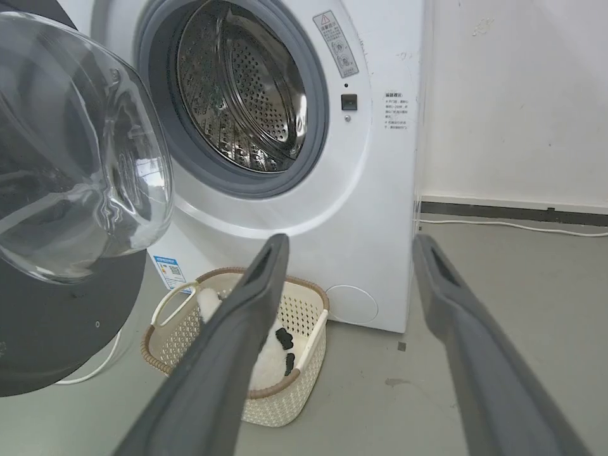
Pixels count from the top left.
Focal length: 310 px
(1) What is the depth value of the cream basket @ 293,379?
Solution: 45.3 centimetres.
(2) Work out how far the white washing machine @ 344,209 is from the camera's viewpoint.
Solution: 50.3 centimetres.
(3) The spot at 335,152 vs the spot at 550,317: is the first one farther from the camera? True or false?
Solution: False.
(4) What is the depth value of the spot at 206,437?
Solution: 5.9 centimetres.
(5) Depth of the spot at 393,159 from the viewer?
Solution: 42.6 centimetres.
